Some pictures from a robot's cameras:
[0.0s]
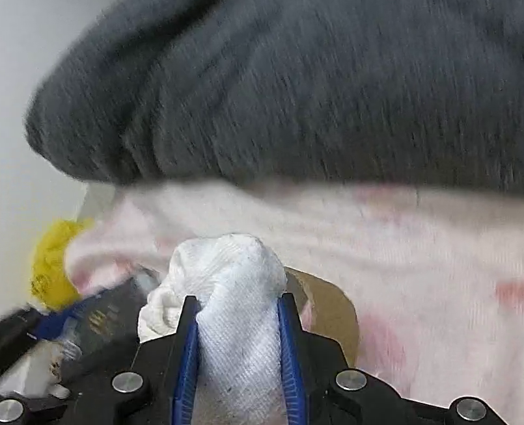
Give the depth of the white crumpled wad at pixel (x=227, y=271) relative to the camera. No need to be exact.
0.11 meters
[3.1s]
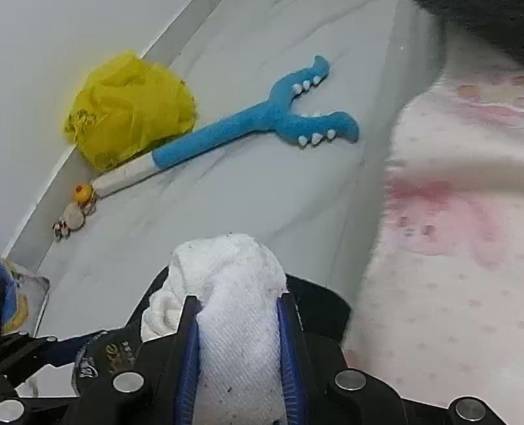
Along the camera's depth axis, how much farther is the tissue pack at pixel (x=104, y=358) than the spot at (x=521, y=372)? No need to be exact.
0.14 meters
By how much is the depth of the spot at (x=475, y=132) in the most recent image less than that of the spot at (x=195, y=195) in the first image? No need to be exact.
0.15 meters
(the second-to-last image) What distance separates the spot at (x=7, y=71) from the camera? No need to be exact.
1.24 meters
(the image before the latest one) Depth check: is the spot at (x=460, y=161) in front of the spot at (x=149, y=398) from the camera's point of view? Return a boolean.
false
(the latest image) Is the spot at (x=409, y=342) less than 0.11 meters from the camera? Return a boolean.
false
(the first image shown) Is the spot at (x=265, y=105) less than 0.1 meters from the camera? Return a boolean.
false
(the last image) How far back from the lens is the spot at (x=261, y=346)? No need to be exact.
0.11 meters
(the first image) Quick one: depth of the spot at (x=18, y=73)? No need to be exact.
1.30 meters
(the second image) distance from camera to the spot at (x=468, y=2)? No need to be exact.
0.17 meters
